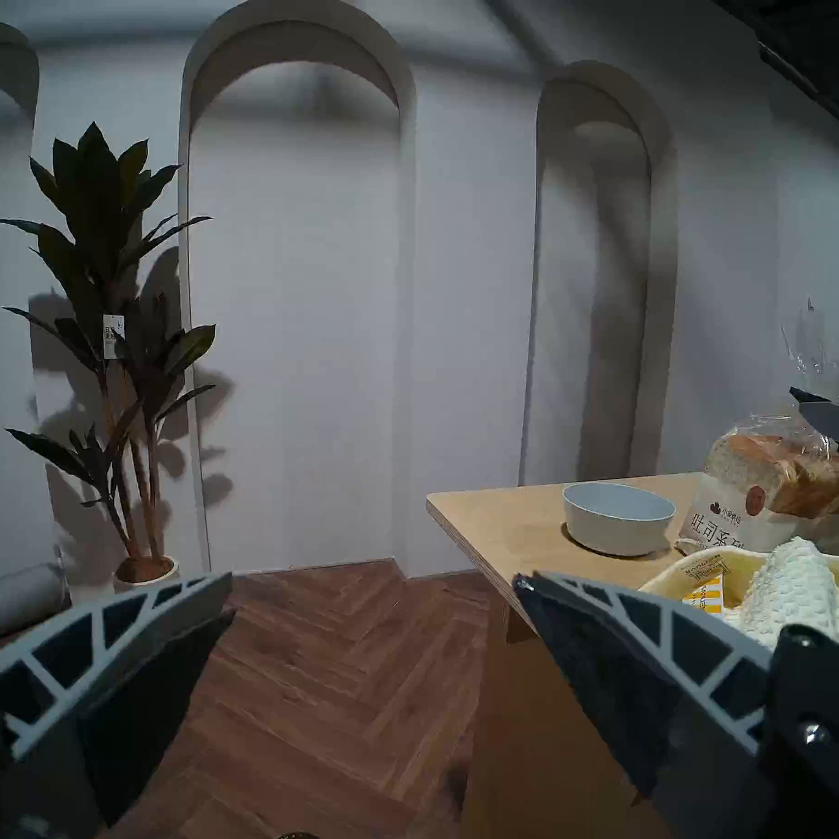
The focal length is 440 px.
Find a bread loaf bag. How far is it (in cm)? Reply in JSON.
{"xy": [775, 481], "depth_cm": 32.6}
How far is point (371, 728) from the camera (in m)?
1.088
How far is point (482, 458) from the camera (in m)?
1.827
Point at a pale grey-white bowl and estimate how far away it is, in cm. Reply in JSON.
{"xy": [596, 519], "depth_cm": 43.3}
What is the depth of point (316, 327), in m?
1.712
